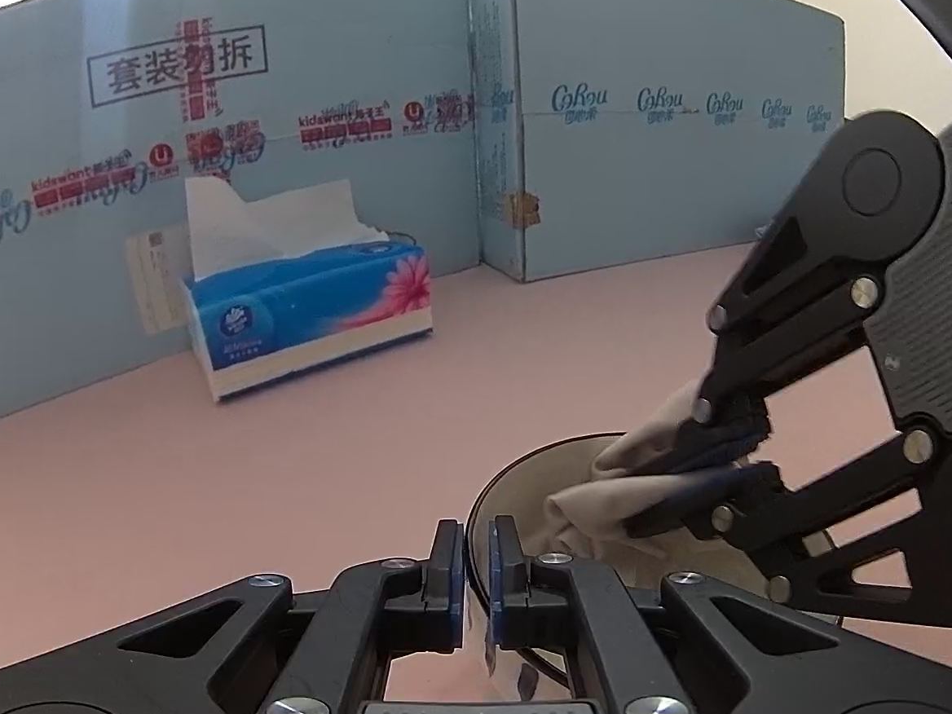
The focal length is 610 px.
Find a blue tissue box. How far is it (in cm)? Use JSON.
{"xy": [267, 322], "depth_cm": 33.8}
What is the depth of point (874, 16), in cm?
147.9
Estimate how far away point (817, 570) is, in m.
0.123
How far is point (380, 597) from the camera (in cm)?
10.0
